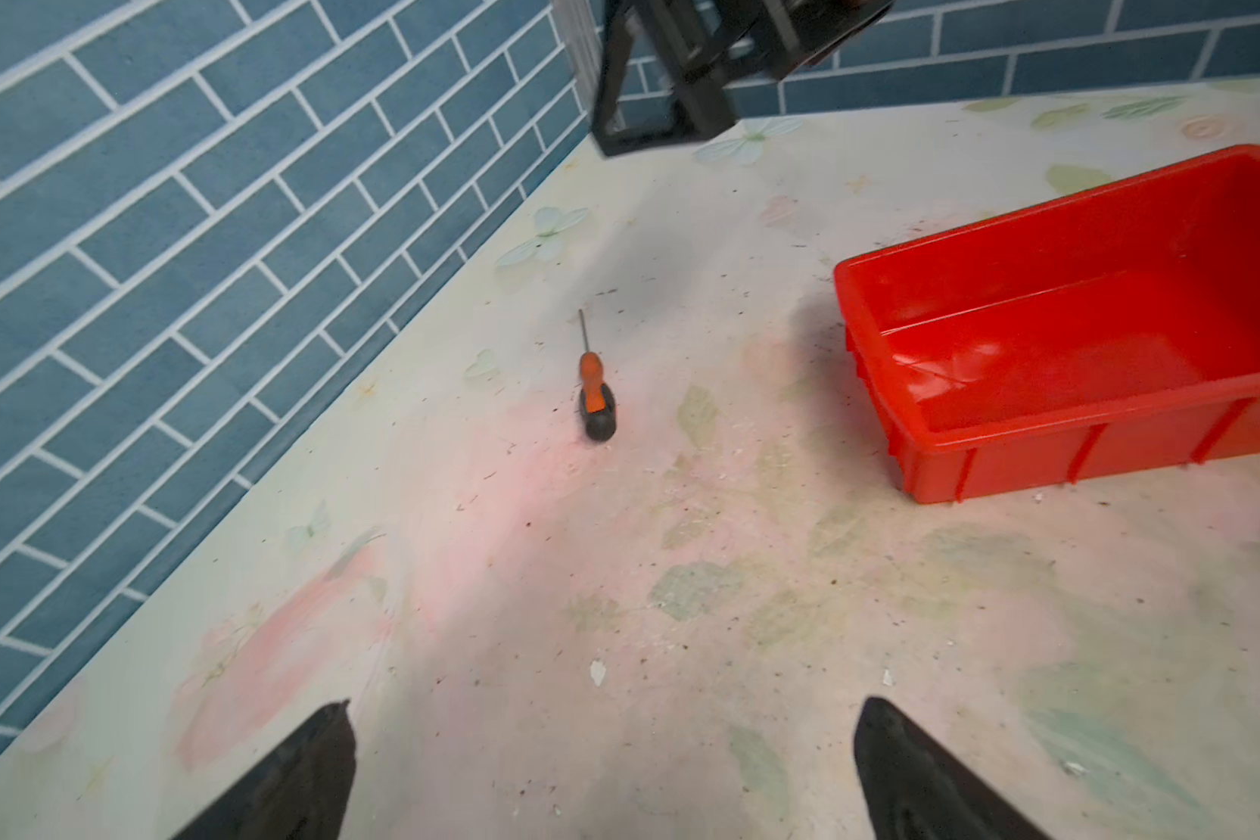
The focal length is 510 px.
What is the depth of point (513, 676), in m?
0.282
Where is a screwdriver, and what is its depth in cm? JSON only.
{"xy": [594, 396], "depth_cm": 36.1}
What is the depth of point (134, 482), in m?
0.441
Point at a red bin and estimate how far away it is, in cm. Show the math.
Location: (1071, 341)
Edge pixels: (1083, 192), (1126, 472)
Size in pixels = sqrt((1126 - 1083)^2 + (472 - 192)^2) = 283 px
True size: about 14.6 cm
Distance = focal length * true size / size in pixels = 510 * 14.6 / 283 = 26.3 cm
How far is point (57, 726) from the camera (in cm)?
37.8
